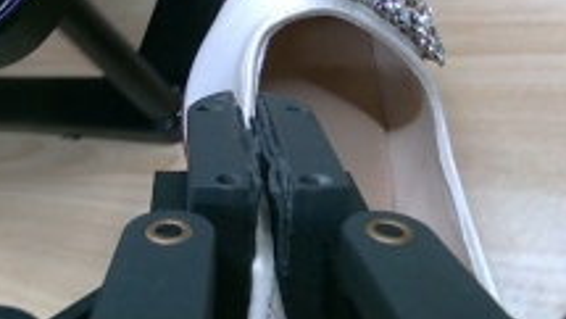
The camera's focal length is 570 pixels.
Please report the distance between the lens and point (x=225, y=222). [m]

Close to 0.079 m.

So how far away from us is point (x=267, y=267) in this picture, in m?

Depth: 0.085 m.

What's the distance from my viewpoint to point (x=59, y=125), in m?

Maybe 0.274 m.

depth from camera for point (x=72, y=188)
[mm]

That's 267 mm.

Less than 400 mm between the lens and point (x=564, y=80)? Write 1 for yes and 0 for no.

1

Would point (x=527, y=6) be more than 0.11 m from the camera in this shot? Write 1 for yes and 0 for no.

1

